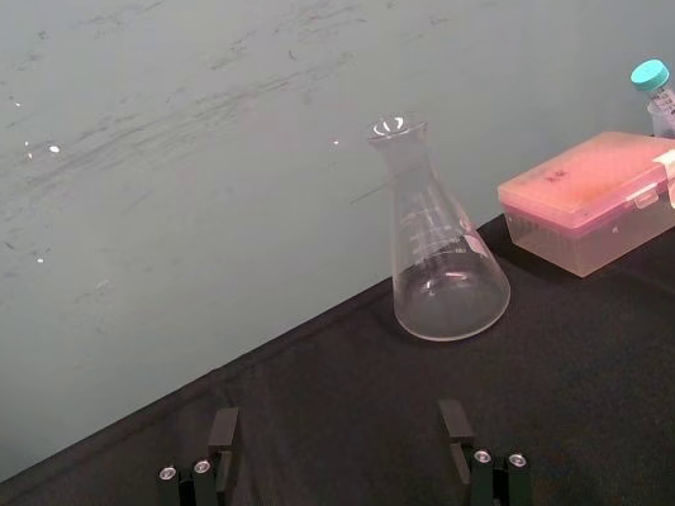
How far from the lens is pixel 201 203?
23.35 inches

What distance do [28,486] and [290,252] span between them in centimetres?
36.7

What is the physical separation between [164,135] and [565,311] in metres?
0.446

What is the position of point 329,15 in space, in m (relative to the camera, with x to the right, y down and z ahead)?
(-0.009, -0.275, 0.570)

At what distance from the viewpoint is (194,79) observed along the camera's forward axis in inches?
21.53

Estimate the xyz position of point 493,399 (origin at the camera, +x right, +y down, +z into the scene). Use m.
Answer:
(0.086, 0.080, 0.282)

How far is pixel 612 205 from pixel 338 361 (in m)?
0.213

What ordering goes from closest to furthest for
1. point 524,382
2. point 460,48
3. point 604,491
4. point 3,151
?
1. point 604,491
2. point 524,382
3. point 3,151
4. point 460,48

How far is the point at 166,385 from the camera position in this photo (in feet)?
2.157

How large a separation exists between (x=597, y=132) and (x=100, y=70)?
0.663m

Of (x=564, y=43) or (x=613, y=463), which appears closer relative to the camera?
(x=613, y=463)

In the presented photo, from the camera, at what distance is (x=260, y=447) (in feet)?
1.066

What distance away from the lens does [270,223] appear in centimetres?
62.9

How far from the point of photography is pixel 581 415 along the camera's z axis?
251 millimetres

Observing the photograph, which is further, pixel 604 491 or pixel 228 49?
pixel 228 49

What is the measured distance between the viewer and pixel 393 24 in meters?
0.594

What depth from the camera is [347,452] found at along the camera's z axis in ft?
0.962

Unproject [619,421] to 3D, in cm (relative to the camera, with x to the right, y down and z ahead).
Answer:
(13.1, 7.9, 24.0)

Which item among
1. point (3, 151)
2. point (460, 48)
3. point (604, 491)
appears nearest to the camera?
point (604, 491)

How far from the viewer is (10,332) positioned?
575mm

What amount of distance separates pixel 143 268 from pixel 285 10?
1.129 ft

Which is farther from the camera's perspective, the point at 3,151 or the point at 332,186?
the point at 332,186

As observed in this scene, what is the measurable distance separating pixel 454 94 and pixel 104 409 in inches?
23.97
